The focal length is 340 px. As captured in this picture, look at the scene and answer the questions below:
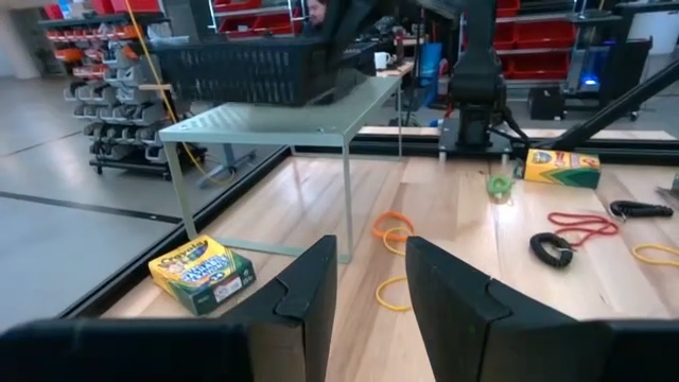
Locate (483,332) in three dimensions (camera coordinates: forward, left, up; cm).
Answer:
(5.9, -2.4, -2.4)

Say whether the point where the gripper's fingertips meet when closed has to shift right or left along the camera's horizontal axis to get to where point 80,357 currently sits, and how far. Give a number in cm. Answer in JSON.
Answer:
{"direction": "left", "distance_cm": 3.7}

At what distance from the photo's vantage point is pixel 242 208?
53.6 centimetres

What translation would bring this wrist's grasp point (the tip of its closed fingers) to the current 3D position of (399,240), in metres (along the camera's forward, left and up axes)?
(0.315, -0.060, -0.038)

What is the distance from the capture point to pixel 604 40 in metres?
3.039

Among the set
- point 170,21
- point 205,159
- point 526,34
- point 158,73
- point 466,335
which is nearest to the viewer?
point 466,335

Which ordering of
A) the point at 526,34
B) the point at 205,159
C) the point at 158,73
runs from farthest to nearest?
the point at 526,34, the point at 205,159, the point at 158,73

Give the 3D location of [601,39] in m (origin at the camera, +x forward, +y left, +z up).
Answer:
(3.043, -2.316, 1.382)

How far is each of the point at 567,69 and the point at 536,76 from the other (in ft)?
0.870

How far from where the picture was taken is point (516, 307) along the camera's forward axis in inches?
2.42

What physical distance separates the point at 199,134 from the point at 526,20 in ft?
12.649

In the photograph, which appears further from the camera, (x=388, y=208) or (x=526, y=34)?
(x=526, y=34)

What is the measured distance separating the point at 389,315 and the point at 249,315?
0.283 m

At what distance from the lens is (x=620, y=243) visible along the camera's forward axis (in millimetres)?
384

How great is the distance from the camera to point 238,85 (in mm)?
318

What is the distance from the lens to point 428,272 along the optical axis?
0.084 metres

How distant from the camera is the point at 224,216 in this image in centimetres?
51.6

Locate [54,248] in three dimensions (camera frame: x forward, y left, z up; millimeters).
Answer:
(2017, 1707, -324)

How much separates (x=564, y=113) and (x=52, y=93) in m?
6.657

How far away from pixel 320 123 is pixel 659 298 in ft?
1.184

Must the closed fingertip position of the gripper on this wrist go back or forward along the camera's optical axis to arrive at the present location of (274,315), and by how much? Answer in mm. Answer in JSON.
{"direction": "back", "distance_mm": 49}

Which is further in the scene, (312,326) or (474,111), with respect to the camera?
(474,111)

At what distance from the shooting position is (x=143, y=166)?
9.099ft

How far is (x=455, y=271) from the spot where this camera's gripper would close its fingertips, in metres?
0.035

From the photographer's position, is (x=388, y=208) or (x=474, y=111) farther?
(x=474, y=111)

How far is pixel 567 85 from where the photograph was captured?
10.601 ft

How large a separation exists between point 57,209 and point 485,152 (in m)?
3.004
